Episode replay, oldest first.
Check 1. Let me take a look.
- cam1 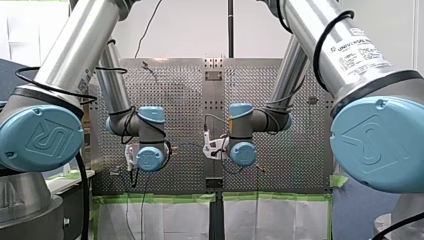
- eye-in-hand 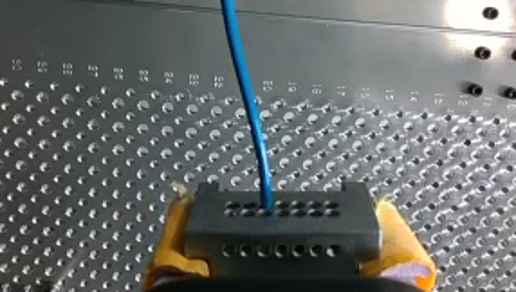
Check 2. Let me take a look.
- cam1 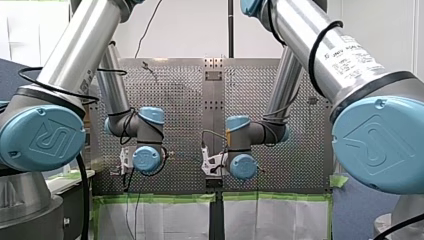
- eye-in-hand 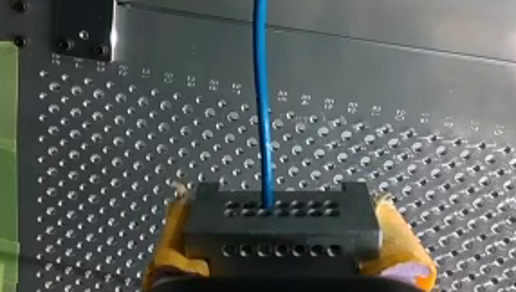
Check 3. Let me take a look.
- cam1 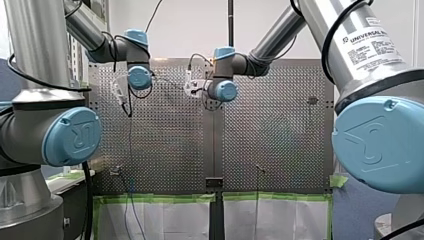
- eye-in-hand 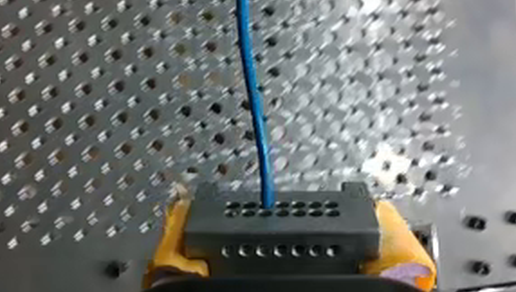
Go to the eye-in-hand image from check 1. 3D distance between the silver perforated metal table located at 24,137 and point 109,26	5 in
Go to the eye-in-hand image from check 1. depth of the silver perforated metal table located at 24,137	18 in
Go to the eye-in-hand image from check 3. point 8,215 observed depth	13 in
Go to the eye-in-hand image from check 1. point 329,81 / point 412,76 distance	3 in
